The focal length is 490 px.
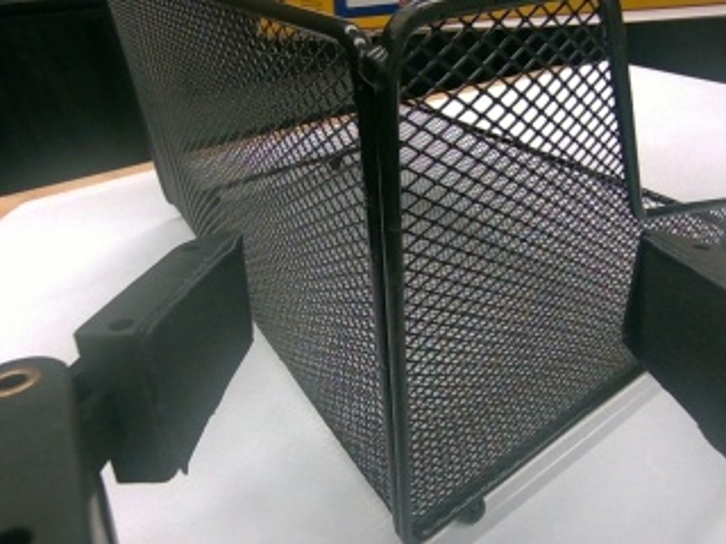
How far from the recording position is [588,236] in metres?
0.125

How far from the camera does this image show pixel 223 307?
0.313 feet

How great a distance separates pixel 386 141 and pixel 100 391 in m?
0.056

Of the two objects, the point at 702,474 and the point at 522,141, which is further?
the point at 702,474

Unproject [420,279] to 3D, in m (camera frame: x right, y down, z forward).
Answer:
(0.012, 0.002, 0.102)

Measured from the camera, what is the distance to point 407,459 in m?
0.129

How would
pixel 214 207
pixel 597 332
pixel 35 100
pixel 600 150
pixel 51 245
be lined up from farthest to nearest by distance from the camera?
pixel 35 100, pixel 51 245, pixel 214 207, pixel 597 332, pixel 600 150

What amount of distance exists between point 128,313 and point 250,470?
13.7cm

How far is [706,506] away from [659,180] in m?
0.292

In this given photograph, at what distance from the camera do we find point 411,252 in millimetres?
94

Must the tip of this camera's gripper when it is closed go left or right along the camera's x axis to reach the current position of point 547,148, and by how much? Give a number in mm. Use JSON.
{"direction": "right", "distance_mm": 25}

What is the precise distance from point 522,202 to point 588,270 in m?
0.045

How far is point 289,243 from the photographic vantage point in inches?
5.63

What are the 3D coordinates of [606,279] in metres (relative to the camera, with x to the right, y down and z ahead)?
(0.074, 0.002, 0.143)

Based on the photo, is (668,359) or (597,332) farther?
(597,332)

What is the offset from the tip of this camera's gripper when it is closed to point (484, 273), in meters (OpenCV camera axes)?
(0.013, 0.005, 0.003)

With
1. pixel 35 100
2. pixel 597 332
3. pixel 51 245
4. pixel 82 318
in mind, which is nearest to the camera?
pixel 597 332

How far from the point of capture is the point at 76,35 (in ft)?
5.695

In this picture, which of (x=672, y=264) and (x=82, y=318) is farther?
(x=82, y=318)

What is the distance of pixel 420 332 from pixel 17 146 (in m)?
2.092

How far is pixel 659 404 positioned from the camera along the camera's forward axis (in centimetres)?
19.9

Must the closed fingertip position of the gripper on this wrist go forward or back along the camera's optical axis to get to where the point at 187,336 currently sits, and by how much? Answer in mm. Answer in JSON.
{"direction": "back", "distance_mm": 24}

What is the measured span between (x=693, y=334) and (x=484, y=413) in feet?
0.239

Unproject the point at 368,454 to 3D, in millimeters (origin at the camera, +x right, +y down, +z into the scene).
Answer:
(2, 59, 160)

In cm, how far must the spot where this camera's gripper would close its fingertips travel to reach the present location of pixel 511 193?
2.1

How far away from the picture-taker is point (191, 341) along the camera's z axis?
3.32 inches

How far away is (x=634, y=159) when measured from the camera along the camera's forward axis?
116 mm
